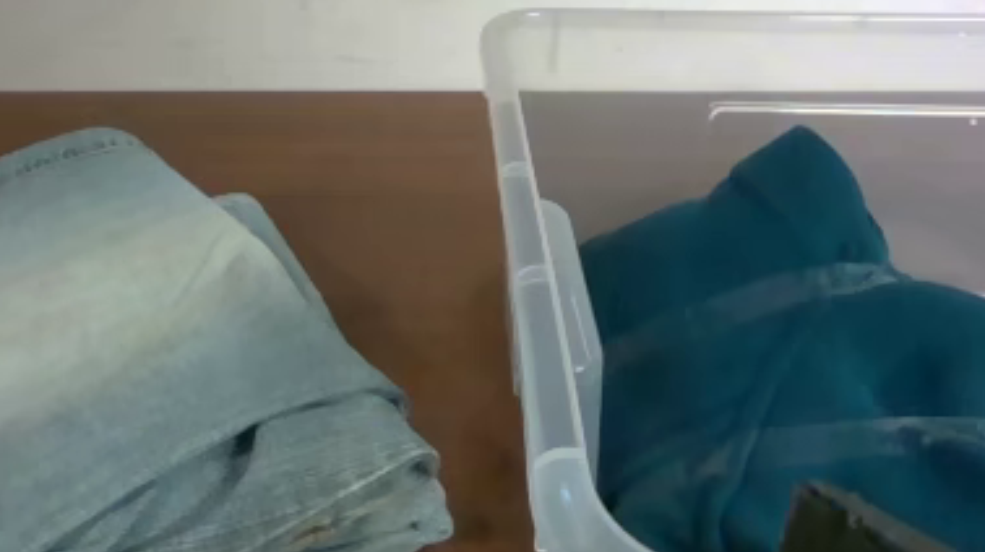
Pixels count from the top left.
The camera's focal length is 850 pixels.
**Would shoving the light jeans near column 191, row 464 leftward bring it closer to the middle of the picture?**
No.

**If this photo were printed and then turned round through a full circle, which side would the light jeans near column 191, row 464 be on, left or right?**
Left.

